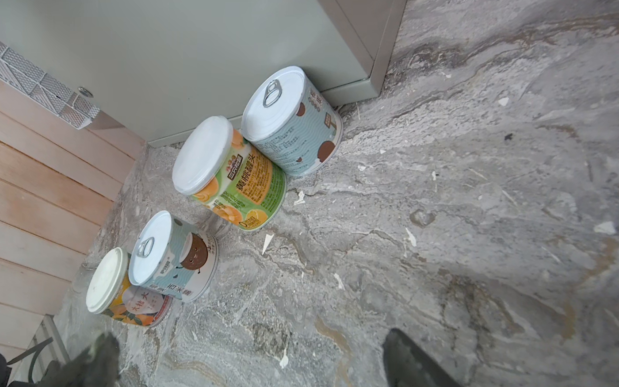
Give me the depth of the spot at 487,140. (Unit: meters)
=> 0.209 meters
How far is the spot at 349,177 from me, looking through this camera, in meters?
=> 0.256 meters
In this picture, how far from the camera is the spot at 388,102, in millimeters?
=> 269 millimeters
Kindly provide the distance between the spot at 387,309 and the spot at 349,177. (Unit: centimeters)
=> 10.0 centimeters
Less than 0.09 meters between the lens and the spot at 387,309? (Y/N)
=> N
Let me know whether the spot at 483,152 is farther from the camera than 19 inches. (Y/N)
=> N
